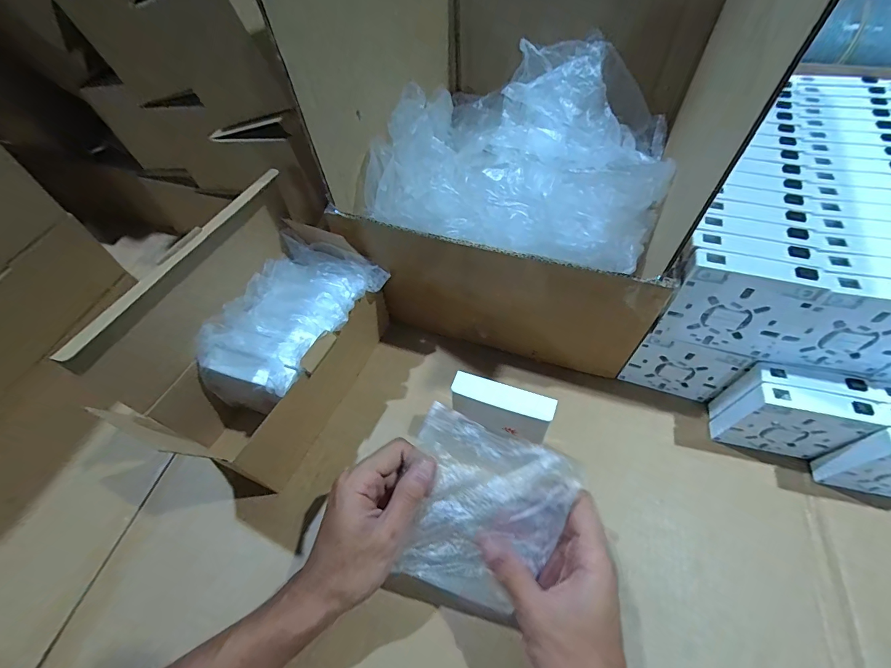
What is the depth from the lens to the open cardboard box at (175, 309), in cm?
36.0
